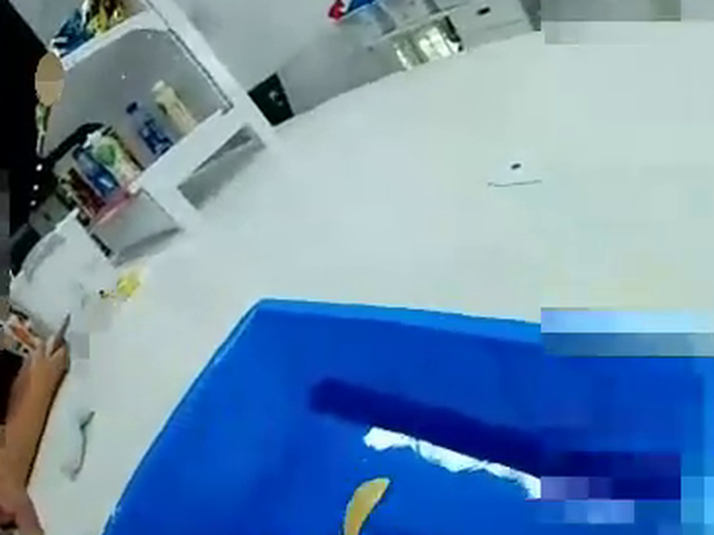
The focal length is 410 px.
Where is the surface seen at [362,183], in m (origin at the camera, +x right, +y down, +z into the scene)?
(0.007, -0.102, 0.493)

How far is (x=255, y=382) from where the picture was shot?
0.22m

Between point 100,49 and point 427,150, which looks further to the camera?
point 100,49

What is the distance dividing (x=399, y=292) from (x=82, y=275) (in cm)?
89.3

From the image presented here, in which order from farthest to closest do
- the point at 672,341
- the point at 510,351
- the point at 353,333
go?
the point at 353,333 > the point at 510,351 > the point at 672,341

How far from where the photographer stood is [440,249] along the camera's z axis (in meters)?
0.31

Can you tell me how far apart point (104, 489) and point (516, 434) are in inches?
15.41

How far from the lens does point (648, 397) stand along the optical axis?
0.10 metres

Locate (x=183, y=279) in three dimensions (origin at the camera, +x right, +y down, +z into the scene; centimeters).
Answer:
(-27.5, 1.0, 61.6)

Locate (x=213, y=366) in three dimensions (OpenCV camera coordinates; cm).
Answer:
(-7.8, 5.1, 20.6)

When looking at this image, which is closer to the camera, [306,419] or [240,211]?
[306,419]

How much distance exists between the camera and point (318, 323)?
192mm

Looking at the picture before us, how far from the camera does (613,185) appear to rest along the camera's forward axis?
0.854 feet

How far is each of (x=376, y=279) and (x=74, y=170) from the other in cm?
129.8

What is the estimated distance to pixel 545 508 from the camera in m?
0.13

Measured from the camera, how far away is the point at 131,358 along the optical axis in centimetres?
51.1

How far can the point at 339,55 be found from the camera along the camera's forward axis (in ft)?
7.23

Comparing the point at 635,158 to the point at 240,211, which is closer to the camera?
the point at 635,158

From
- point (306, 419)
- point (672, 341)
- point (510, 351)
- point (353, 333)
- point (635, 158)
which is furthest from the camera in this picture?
point (635, 158)

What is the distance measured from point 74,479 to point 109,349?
11.14 inches

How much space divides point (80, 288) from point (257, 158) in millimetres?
548

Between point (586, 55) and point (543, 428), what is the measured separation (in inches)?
23.39

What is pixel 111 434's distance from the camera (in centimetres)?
38.5
